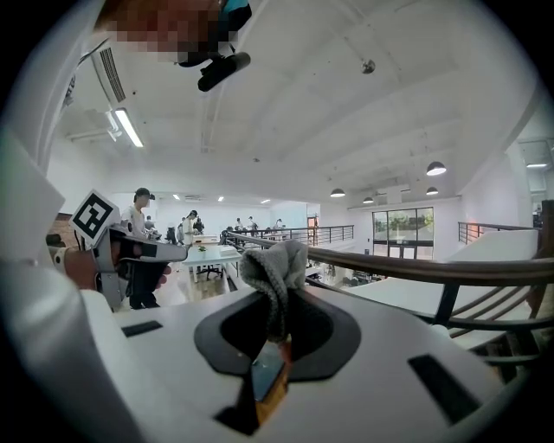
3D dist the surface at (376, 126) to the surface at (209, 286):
5.28 m.
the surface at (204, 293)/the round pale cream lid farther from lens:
No round pale cream lid in view.
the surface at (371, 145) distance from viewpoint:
3.12 m.
